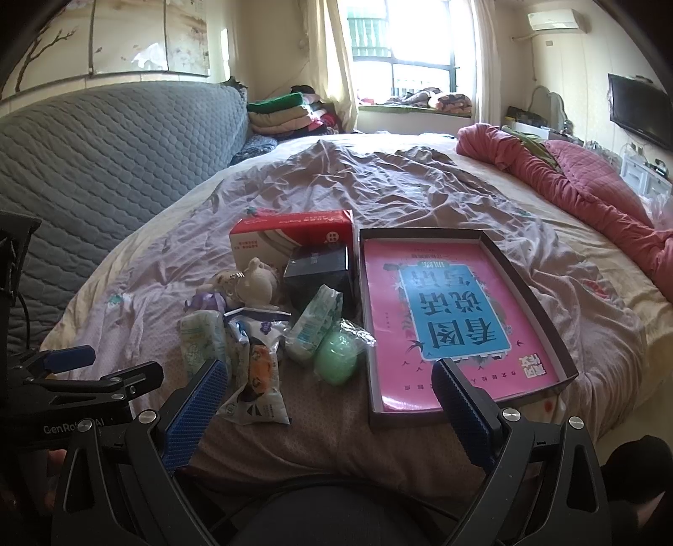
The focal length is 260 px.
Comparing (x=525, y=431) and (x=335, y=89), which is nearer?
(x=525, y=431)

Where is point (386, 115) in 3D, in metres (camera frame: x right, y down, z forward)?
(0.633, -1.981, 2.470)

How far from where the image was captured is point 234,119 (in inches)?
51.88

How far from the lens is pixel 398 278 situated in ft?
1.157

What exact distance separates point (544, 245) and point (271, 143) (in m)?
1.608

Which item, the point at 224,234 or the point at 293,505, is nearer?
the point at 293,505

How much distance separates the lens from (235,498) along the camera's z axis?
0.649 feet

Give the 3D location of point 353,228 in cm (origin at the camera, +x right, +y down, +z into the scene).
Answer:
(2.8, -7.9, 33.8)

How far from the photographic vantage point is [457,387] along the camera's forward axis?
85mm

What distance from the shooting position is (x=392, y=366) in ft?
0.801

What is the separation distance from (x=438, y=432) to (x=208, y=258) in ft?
1.468

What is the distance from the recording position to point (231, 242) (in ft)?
1.158

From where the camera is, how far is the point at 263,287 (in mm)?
268

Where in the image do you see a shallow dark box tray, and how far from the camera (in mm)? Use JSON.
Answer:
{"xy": [517, 294], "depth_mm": 297}

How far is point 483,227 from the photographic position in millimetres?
465

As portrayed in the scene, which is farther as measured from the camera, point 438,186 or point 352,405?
point 438,186

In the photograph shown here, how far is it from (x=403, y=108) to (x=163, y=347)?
320.4 cm

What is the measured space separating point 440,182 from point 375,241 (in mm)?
365
